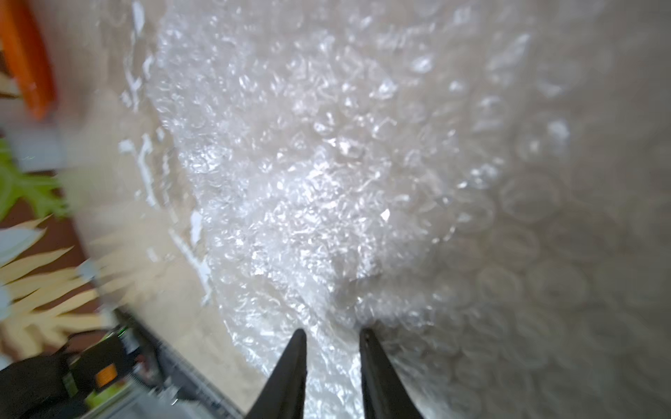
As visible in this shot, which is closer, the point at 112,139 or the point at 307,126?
the point at 307,126

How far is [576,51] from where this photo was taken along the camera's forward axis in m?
0.04

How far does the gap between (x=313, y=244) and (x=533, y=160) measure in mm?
71

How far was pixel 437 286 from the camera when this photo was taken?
6.9 centimetres

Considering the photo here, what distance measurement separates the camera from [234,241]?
0.13 meters

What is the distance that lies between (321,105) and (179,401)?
418 mm

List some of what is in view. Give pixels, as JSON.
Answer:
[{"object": "orange dinner plate", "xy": [26, 54]}]

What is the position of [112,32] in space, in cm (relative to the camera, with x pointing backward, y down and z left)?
(-16.3, -11.4, 15.4)

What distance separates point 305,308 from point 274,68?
92 mm

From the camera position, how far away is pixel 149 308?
28.9 cm

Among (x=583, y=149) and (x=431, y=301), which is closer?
(x=583, y=149)

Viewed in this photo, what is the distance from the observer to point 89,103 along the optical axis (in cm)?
23.4

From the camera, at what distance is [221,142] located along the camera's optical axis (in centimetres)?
11.4

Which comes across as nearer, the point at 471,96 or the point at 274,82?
the point at 471,96

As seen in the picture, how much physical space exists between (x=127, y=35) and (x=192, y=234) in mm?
124

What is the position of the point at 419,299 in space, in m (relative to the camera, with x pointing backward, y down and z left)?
(-0.073, 0.026, -0.027)

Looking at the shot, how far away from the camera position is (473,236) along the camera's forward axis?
0.06 m

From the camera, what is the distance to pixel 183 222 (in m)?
0.17
